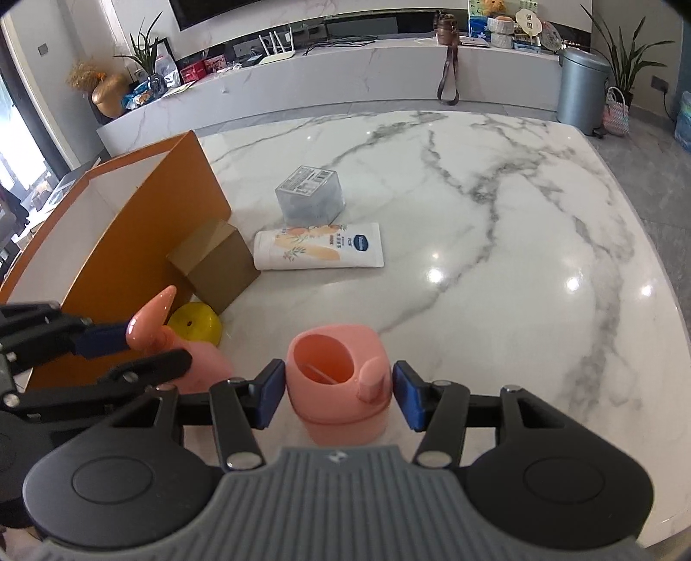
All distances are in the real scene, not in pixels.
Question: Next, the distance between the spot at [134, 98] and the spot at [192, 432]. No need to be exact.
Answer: approx. 2.39 metres

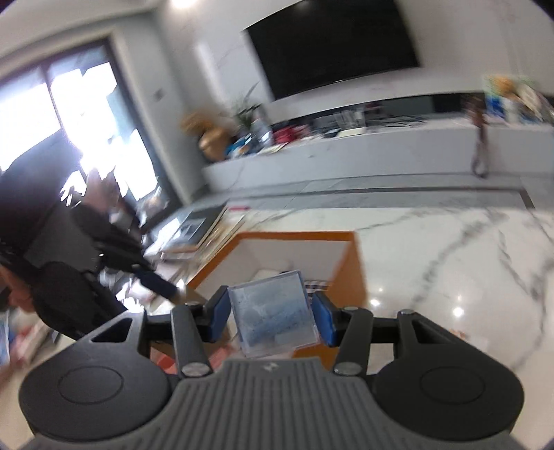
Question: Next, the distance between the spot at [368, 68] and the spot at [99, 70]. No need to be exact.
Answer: approx. 2.70 metres

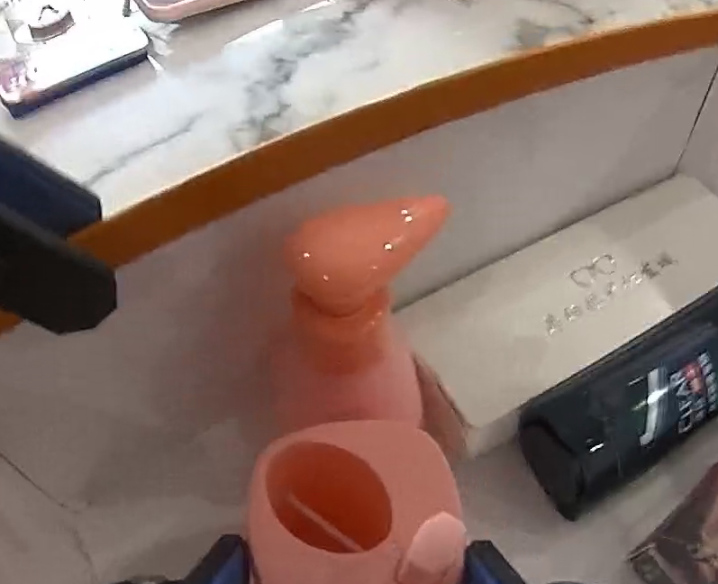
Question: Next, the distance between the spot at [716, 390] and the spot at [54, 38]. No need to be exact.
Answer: approx. 0.45 metres

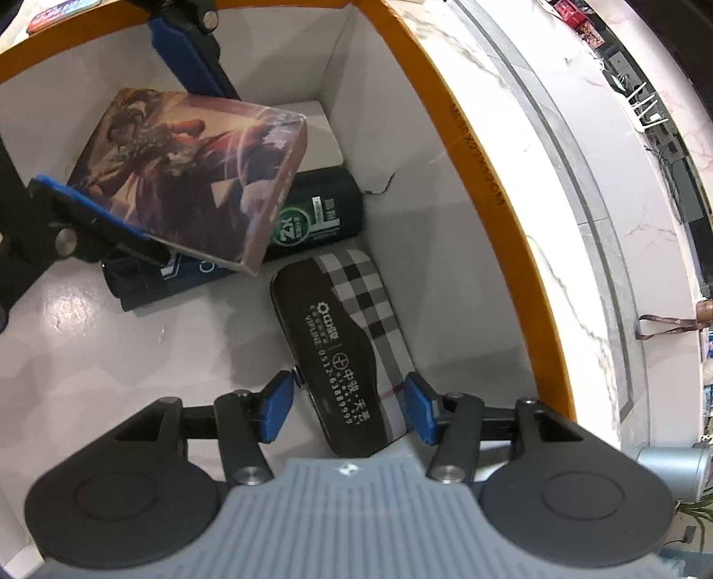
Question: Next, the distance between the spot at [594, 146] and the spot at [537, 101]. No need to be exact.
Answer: approx. 0.31 metres

